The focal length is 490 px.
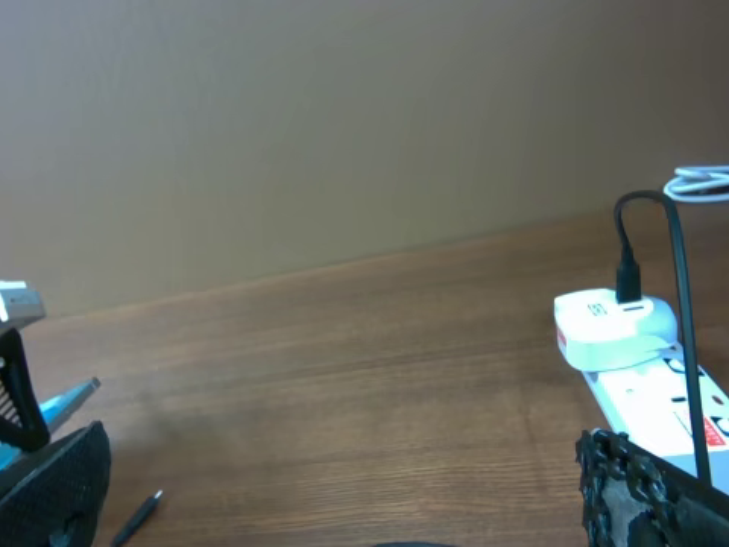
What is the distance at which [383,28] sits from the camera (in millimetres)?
521

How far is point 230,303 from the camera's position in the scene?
606 mm

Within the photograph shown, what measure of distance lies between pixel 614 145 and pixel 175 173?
519 mm

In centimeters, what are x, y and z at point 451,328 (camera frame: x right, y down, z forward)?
(7.9, 5.0, 45.3)

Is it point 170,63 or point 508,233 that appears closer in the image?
point 170,63

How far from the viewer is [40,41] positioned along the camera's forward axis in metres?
0.53

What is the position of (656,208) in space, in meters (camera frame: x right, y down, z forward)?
(0.340, -0.075, 0.582)

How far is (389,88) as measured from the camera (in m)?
0.55

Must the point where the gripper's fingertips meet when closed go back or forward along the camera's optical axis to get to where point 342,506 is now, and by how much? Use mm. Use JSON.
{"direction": "forward", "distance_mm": 212}

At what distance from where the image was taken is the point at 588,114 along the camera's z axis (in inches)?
21.92

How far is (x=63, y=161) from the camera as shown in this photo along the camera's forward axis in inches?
23.26

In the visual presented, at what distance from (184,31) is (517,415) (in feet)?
1.66

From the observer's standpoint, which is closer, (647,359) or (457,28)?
(647,359)

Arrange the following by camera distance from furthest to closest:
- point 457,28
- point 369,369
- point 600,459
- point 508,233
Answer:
point 508,233
point 457,28
point 369,369
point 600,459

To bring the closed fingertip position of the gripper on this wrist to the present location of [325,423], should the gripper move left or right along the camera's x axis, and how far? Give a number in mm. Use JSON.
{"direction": "left", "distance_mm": 26}

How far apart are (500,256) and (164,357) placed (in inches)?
15.20

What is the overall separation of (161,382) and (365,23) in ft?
1.40

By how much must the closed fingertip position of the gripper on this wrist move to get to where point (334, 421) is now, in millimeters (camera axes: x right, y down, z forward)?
(-19, 79, 283)

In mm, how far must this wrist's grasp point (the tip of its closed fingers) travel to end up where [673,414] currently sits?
268

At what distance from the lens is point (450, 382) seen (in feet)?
1.28

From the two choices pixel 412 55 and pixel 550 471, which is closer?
pixel 550 471

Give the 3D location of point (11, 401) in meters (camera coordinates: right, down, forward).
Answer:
(-0.222, 0.081, 0.300)

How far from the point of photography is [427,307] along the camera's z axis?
495 mm

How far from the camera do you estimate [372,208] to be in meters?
0.61

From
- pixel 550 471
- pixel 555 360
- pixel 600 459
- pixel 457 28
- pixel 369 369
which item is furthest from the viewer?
pixel 457 28

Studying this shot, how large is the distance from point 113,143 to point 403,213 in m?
0.36

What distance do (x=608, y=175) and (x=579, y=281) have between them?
0.18 metres
